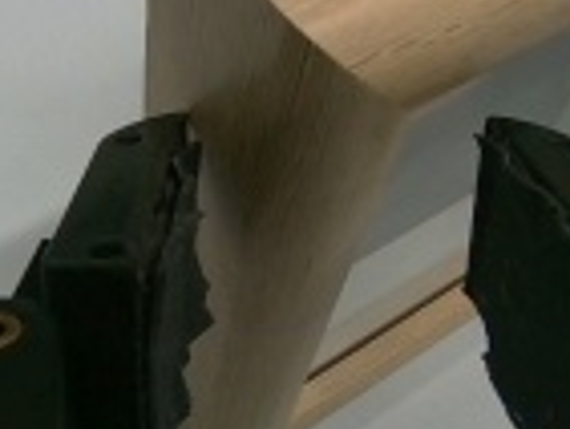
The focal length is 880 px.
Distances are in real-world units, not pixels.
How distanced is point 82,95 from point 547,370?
170mm

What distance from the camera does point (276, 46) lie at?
0.07 meters

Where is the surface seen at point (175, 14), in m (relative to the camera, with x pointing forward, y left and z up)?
(0.087, 0.011, 0.020)

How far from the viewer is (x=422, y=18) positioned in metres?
0.08

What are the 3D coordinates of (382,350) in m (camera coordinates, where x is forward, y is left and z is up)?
(0.181, -0.019, -0.027)

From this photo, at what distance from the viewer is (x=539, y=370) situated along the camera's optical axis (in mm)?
79

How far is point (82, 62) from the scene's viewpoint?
0.23 meters

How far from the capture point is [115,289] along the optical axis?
69 millimetres

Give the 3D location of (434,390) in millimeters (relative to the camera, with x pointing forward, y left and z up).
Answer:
(190, -32, -37)

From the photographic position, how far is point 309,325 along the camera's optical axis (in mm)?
108

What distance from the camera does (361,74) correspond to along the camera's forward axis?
73mm

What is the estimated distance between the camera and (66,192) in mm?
206

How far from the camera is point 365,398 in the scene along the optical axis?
187 millimetres
